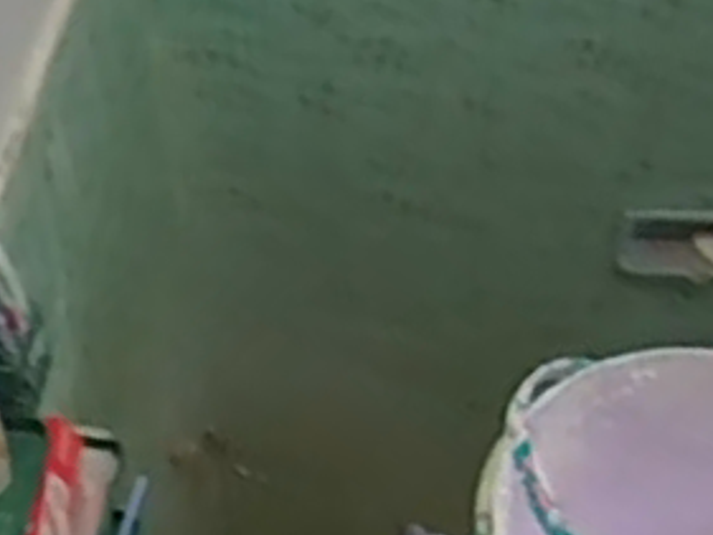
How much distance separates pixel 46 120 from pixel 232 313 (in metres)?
0.82

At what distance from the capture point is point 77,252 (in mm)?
1473

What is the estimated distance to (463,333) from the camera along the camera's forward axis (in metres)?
2.18

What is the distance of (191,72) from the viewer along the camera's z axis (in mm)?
1908

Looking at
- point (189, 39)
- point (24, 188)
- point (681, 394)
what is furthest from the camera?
point (189, 39)

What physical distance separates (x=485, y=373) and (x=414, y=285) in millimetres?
194

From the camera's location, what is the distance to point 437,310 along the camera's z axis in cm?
216.4

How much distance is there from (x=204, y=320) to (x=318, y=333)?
0.574 ft

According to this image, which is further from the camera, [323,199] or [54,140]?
[323,199]

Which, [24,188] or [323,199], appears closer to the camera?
[24,188]

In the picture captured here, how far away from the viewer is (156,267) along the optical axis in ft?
6.89

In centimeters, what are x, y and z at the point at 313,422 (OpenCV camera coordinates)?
(-6.8, 24.5, 227.0)

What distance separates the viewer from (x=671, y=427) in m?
0.61

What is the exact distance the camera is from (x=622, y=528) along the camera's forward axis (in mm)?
672

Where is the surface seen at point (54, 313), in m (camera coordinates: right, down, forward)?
(-0.306, 0.047, 1.462)

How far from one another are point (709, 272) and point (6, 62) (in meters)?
1.16

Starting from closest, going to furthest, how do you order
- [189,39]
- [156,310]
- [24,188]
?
1. [24,188]
2. [189,39]
3. [156,310]

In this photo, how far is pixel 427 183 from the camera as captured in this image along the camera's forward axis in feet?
6.65

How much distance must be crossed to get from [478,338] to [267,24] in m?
0.60

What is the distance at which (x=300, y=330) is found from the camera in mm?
2192

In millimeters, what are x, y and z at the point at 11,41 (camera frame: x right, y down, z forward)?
(-318, -207, 1343)

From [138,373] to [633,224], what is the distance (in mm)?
768

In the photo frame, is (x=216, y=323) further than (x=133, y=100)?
Yes
